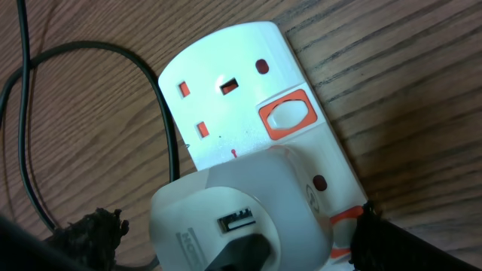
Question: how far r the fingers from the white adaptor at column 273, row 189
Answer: approximately 2.9 centimetres

